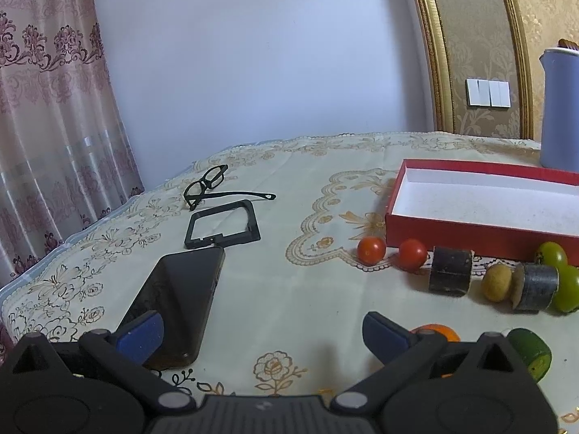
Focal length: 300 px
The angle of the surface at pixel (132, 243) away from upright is 90 deg.
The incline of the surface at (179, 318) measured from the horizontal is 4 deg.
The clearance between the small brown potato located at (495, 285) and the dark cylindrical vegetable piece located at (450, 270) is 1.2 centimetres.
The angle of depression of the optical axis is 25 deg.
